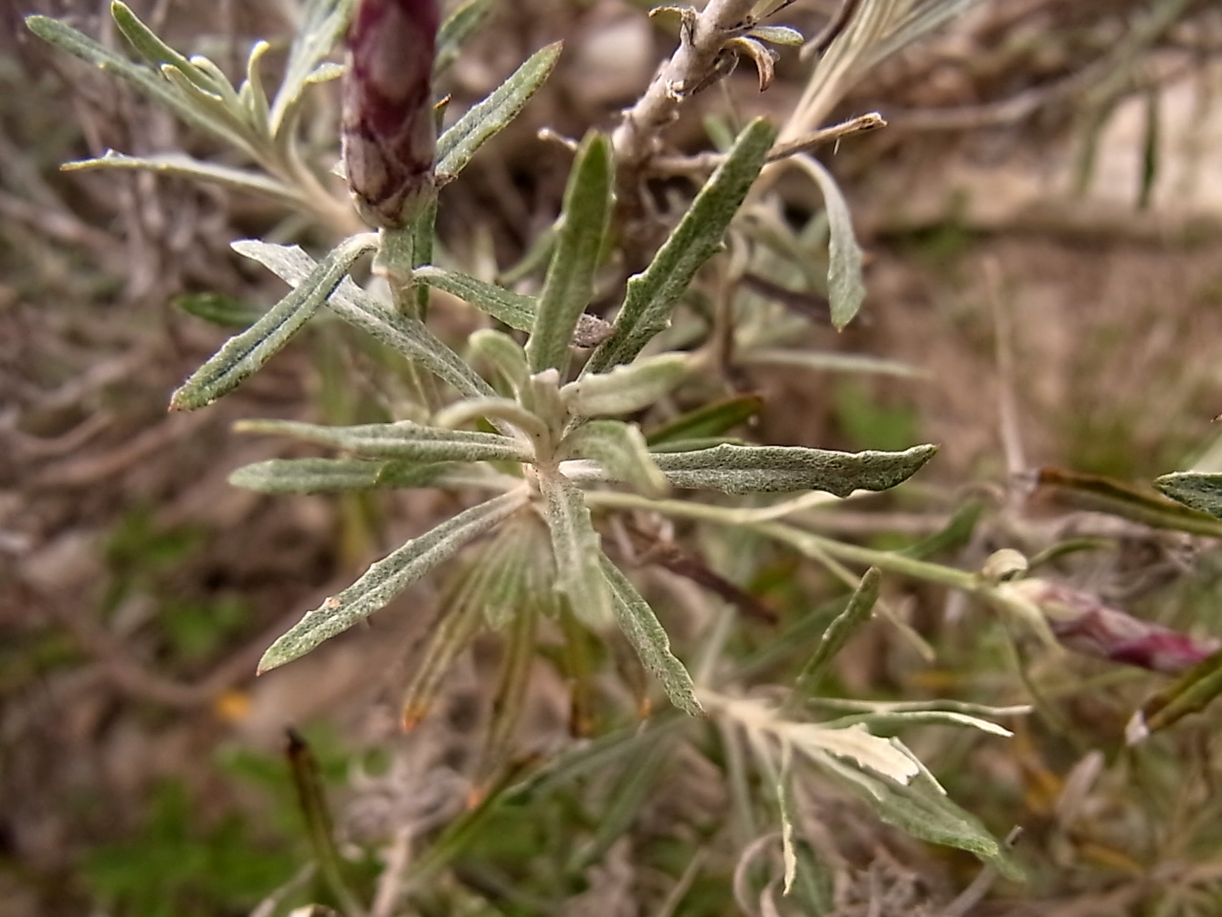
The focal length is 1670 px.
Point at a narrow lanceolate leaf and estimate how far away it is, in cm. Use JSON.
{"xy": [398, 440], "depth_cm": 9.6}
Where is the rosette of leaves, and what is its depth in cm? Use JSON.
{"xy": [542, 415], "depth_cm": 10.0}
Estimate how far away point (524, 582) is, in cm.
12.2
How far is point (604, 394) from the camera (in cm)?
9.5
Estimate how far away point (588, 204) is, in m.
0.093
